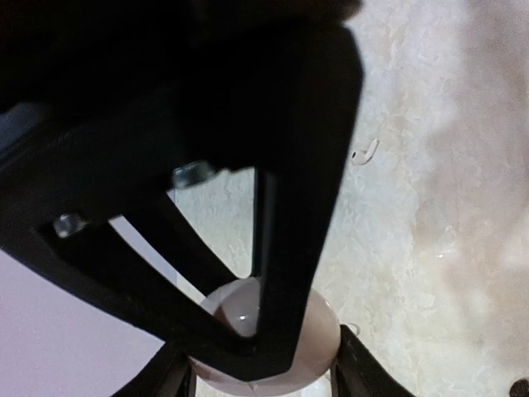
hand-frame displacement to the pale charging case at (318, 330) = right: 1.7 cm, up: 1.6 cm, back: 0.8 cm
